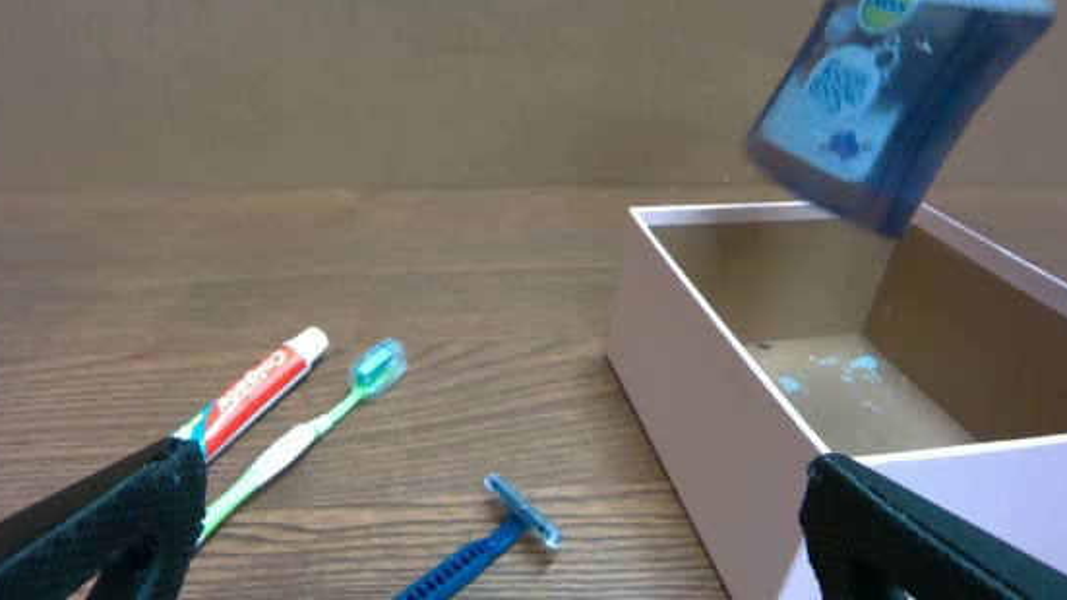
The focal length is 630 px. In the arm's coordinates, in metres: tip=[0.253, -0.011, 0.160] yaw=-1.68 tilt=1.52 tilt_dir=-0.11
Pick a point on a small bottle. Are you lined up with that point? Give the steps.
Small bottle: at (936, 12)
Going straight down, the gripper lands: below the picture
Offset right in the picture ≈ 0.152 m
Offset up in the picture ≈ 0.168 m
Picture right, in the arm's axes = (cos(yaw), sin(yaw)) = (cos(-1.68), sin(-1.68)) = (-0.109, -0.994)
Picture up, in the arm's axes = (-sin(yaw), cos(yaw)) = (0.994, -0.109)
Move = offset right × picture right + offset up × picture up = 0.152 × (-0.109, -0.994) + 0.168 × (0.994, -0.109) = (0.150, -0.169) m
New position = tip + move = (0.253, -0.011) + (0.150, -0.169) = (0.403, -0.180) m
Distance to move = √(0.150² + (-0.169)²) = 0.226 m
Lined up (within 0.02 m)? 0.226 ≥ 0.02, so no
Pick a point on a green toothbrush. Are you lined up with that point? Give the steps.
Green toothbrush: at (376, 368)
Going straight down, the gripper lands: below the picture
Offset right in the picture ≈ -0.062 m
Offset up in the picture ≈ 0.208 m
Picture right, in the arm's axes = (cos(yaw), sin(yaw)) = (cos(-1.68), sin(-1.68)) = (-0.109, -0.994)
Picture up, in the arm's axes = (-sin(yaw), cos(yaw)) = (0.994, -0.109)
Move = offset right × picture right + offset up × picture up = -0.062 × (-0.109, -0.994) + 0.208 × (0.994, -0.109) = (0.214, 0.039) m
New position = tip + move = (0.253, -0.011) + (0.214, 0.039) = (0.467, 0.028) m
Distance to move = √(0.214² + 0.039²) = 0.218 m
Lined up (within 0.02 m)? 0.218 ≥ 0.02, so no
